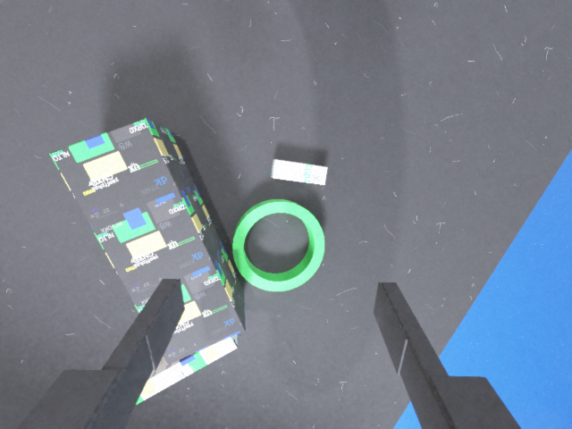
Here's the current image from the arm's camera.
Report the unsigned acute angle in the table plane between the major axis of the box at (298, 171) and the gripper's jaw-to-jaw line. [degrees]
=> 7 deg
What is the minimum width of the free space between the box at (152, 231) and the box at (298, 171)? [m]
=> 0.077 meters
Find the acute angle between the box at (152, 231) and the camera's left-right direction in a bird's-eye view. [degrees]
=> 69 deg
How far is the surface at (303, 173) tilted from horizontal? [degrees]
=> 0 deg
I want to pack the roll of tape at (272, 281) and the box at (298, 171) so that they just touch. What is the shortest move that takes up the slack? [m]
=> 0.022 meters
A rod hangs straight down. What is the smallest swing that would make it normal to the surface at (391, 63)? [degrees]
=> 0 deg
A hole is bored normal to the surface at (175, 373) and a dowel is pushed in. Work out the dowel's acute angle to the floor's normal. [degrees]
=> 0 deg
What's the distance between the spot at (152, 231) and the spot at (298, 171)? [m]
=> 0.150 meters
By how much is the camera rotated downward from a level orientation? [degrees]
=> 77 deg
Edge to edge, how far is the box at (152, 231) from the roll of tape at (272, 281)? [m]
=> 0.008 meters
